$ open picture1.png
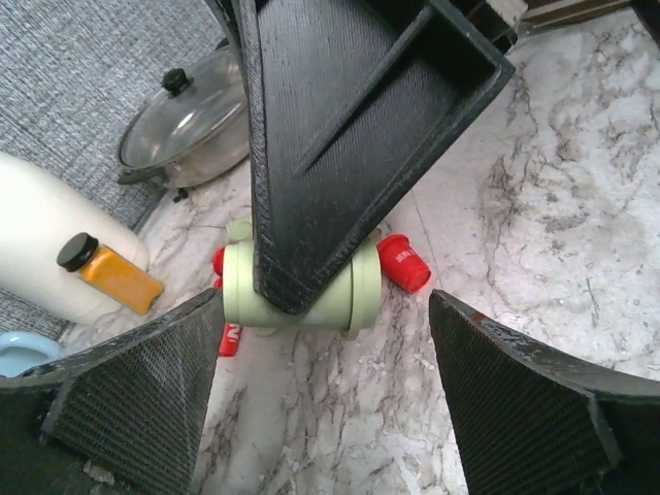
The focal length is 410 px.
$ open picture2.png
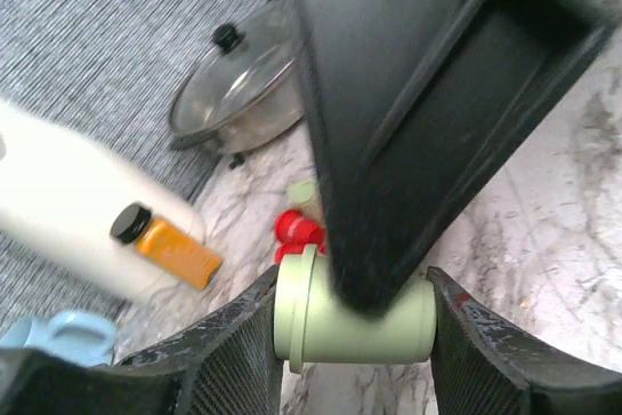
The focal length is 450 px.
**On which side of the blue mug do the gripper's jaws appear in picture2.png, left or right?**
right

